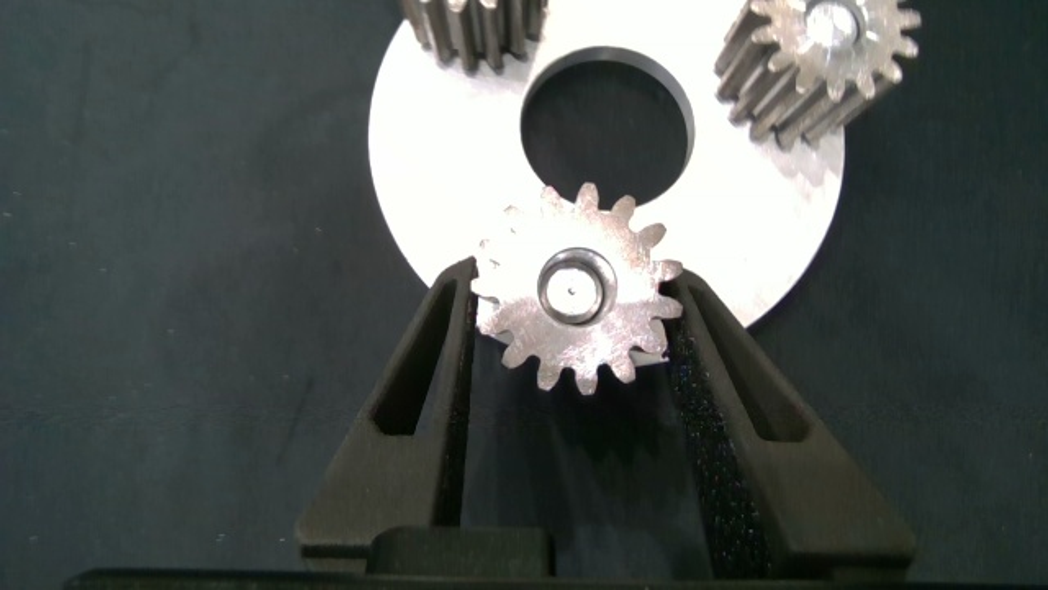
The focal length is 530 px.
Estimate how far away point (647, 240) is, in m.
0.108
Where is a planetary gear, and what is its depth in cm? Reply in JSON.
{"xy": [475, 30], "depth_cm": 14.2}
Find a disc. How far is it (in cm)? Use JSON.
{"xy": [744, 212], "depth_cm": 15.1}
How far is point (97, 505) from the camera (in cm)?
14.4
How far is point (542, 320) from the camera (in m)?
0.104
